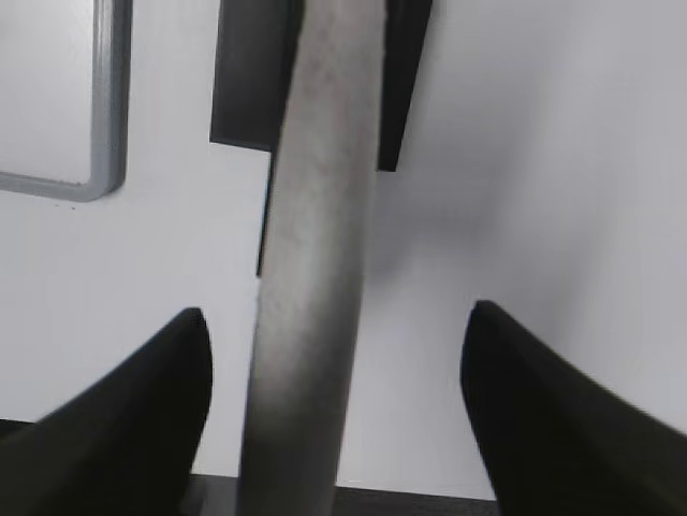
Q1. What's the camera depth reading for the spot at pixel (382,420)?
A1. 28.5 centimeters

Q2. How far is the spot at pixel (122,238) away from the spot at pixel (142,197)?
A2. 2.2 centimeters

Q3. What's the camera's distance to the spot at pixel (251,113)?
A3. 21.1 centimeters

